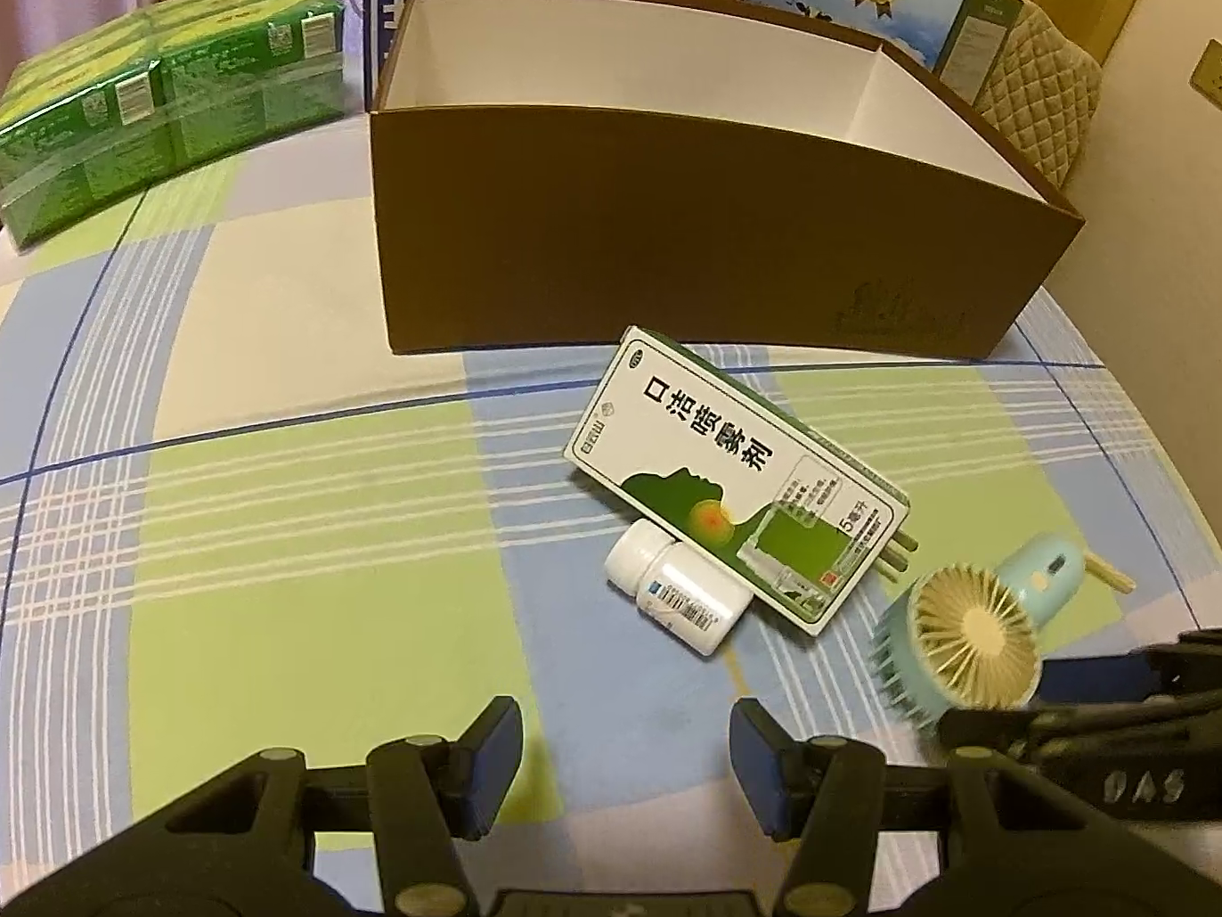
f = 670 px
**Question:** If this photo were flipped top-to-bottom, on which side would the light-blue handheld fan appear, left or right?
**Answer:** Right.

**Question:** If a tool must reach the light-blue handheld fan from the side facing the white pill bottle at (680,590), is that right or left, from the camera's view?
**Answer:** Left.

